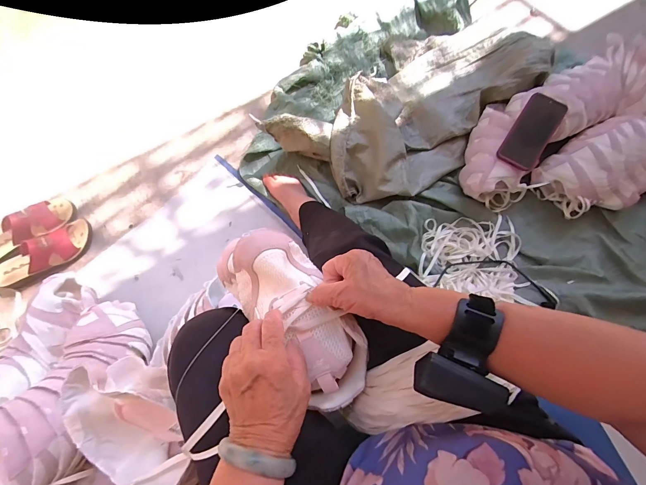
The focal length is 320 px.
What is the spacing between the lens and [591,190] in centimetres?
74.2

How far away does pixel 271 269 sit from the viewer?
0.36m

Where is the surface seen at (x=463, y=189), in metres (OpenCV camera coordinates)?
(0.355, -0.134, 0.801)

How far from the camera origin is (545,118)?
0.69 metres

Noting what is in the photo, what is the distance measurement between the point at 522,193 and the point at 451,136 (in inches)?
8.99

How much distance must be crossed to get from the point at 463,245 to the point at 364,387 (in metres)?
0.53

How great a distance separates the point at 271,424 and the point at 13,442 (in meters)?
0.46

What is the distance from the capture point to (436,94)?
0.85 m

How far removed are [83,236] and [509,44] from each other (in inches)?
46.65

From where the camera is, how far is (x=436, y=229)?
778 mm

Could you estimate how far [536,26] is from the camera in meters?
1.00

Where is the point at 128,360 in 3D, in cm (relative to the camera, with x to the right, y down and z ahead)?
(-28.0, 17.0, 45.6)

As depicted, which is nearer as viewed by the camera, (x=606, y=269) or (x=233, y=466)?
(x=233, y=466)

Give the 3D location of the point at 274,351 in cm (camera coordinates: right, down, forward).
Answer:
(-4.3, 9.7, 28.3)

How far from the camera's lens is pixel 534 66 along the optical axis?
29.76 inches

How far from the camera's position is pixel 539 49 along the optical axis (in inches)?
30.60

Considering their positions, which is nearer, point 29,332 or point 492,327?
point 492,327

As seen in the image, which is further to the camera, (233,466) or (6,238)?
(6,238)

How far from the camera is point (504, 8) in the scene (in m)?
1.04

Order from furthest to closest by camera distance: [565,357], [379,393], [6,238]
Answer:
[6,238] → [379,393] → [565,357]

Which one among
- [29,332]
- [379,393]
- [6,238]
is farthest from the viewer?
[6,238]

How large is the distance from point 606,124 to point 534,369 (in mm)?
843

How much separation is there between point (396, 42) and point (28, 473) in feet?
4.02
